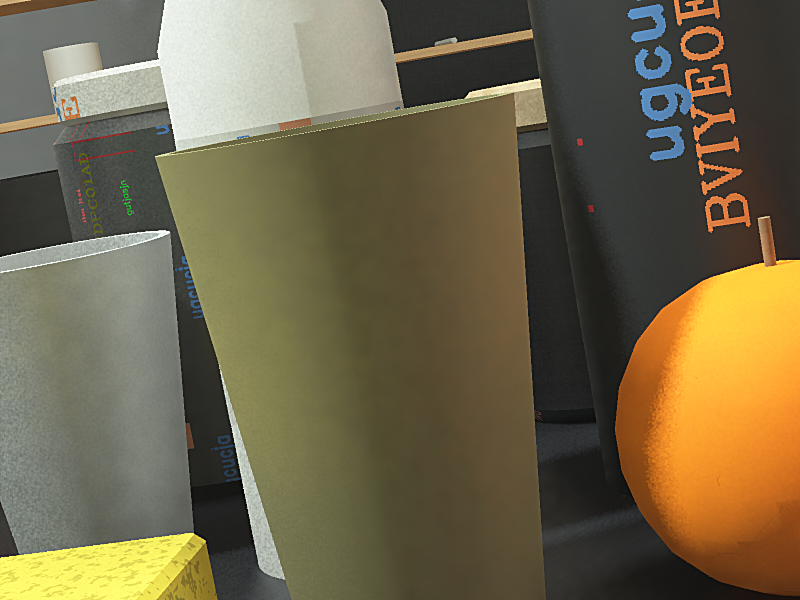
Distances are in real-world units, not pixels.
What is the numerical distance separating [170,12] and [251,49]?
0.028 m

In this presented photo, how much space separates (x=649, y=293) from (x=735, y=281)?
0.249 ft

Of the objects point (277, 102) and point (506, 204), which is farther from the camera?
point (277, 102)

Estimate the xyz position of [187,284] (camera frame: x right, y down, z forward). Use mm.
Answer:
(-66, -5, 479)

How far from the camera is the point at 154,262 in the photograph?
0.425 metres

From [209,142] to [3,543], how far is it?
0.575ft

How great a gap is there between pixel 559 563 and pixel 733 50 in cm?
13.1

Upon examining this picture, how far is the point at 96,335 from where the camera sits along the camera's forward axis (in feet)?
1.352

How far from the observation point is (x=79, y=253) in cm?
46.9

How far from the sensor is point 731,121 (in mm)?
376

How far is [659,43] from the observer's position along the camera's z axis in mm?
377

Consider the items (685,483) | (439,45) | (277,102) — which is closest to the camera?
(685,483)

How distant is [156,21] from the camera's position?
164.41 inches

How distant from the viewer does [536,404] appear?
0.510 meters

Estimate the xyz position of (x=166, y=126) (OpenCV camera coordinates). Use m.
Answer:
(-0.071, -0.053, 0.472)

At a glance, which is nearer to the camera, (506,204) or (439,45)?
(506,204)

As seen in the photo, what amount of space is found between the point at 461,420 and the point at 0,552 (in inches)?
8.65

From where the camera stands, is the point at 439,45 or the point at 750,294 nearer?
the point at 750,294

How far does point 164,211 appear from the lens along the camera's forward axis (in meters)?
0.476

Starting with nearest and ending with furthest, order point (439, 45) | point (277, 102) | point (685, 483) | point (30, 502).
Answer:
point (685, 483) → point (277, 102) → point (30, 502) → point (439, 45)

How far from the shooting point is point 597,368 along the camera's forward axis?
41.8 cm

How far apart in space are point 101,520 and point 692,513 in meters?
0.183

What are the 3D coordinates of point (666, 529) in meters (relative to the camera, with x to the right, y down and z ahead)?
(0.054, 0.047, 0.314)
